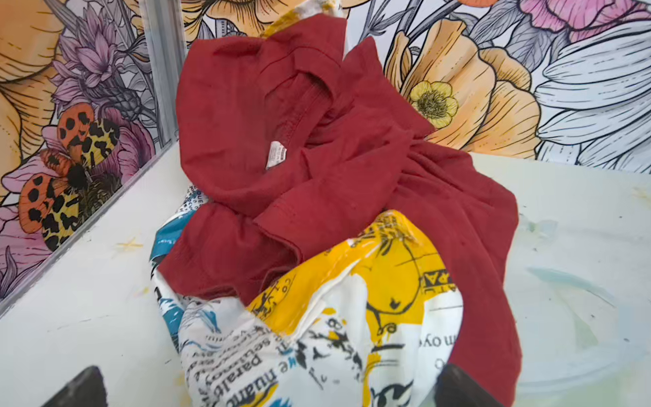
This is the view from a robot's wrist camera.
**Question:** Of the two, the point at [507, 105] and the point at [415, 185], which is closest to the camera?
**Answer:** the point at [415, 185]

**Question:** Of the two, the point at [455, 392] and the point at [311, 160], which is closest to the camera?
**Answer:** the point at [455, 392]

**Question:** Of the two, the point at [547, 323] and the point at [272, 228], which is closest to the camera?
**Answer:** the point at [272, 228]

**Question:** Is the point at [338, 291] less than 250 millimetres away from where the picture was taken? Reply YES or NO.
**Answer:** YES

